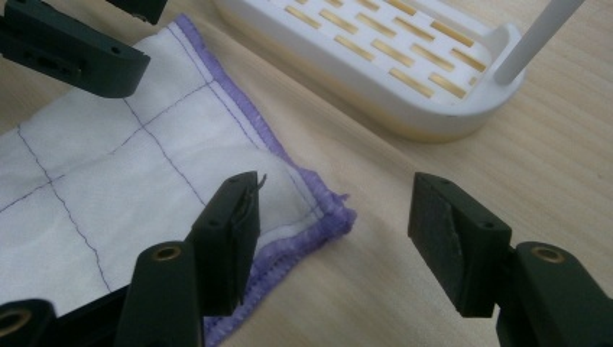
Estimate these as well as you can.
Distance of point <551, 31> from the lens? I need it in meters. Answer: 0.098 meters.
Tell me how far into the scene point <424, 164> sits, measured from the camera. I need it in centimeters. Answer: 14.1 centimeters.
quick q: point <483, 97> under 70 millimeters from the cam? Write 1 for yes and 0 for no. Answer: 0
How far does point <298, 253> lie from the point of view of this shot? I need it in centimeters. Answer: 12.6 centimeters.
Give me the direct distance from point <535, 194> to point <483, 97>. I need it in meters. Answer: 0.050 meters.
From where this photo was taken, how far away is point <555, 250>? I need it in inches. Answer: 2.5 inches.
